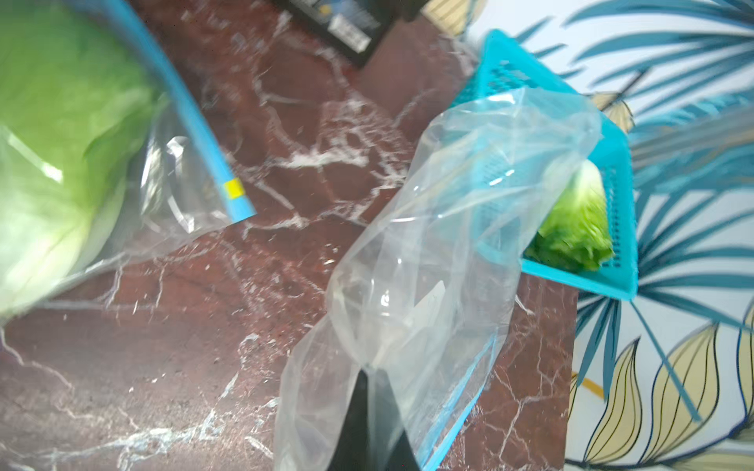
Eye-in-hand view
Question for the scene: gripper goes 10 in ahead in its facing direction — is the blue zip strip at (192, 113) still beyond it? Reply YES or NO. NO.
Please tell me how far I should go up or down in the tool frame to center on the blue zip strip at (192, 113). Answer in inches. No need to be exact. 3 in up.
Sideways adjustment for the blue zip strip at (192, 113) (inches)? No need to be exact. 6 in left.
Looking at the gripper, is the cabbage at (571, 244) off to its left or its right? Right.
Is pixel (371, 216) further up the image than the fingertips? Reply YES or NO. YES.
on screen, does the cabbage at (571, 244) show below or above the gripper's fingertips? Above.
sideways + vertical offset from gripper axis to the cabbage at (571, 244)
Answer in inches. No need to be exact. 11 in right, 4 in down.
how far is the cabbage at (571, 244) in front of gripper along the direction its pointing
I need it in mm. Roughly 273 mm.
